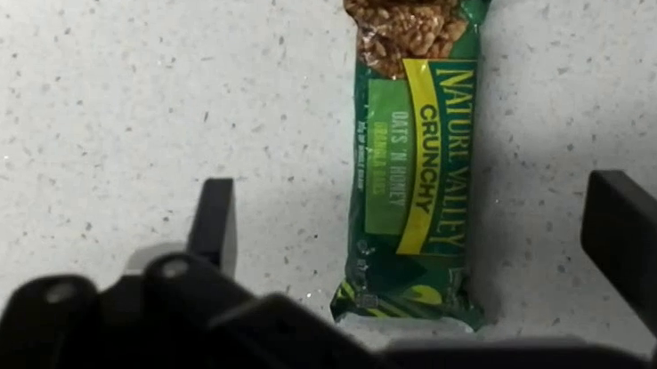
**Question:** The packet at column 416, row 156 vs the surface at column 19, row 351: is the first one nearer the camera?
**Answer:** No

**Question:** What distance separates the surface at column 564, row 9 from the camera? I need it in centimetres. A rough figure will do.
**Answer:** ~23 cm

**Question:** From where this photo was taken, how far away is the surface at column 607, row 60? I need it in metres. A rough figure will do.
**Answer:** ~0.23 m

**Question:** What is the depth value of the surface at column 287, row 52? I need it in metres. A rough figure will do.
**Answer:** ~0.23 m

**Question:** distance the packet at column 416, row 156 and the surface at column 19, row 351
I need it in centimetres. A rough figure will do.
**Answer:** ~15 cm

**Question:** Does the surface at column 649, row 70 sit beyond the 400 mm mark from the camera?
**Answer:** No

